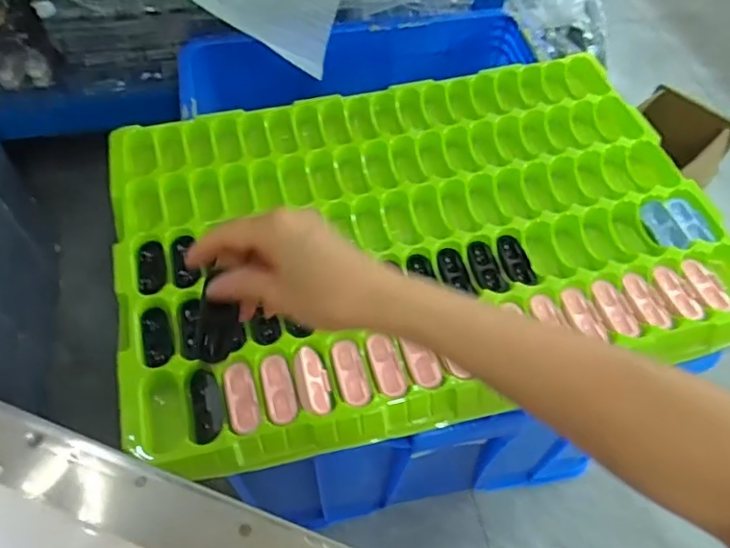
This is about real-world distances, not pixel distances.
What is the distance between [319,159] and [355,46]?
0.901 ft

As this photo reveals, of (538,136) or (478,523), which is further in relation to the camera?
(478,523)

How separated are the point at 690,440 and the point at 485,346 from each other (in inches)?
4.06

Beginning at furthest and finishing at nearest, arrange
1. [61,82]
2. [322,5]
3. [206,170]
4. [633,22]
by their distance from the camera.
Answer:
1. [633,22]
2. [61,82]
3. [322,5]
4. [206,170]

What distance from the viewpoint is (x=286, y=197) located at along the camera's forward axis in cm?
61.3

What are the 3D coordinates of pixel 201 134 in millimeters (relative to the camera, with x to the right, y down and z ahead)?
(-186, -158, 643)

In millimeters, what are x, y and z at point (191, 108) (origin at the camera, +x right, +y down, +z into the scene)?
(-214, -204, 701)

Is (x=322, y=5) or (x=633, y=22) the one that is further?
(x=633, y=22)

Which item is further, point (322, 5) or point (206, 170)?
point (322, 5)

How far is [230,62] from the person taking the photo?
80.2 centimetres

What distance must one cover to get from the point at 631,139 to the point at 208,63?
0.555 meters

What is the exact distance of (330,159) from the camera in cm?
62.7

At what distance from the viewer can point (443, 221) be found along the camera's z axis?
23.52 inches

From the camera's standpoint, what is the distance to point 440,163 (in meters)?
0.647

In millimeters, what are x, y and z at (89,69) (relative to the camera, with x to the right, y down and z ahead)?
(-413, -305, 852)

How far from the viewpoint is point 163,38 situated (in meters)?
0.834

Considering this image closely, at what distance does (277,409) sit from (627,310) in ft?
1.077

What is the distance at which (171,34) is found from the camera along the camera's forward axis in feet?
2.730

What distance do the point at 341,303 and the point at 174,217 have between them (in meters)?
0.360

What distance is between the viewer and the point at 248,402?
0.458 meters

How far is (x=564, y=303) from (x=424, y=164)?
22.7 cm

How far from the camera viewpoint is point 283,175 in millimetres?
614

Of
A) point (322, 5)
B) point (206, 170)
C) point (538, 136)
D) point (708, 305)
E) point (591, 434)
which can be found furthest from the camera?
point (322, 5)
